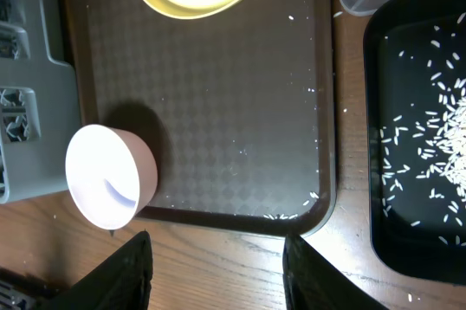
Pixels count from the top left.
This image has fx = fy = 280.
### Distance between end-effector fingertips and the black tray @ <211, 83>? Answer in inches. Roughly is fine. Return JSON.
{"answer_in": 8}

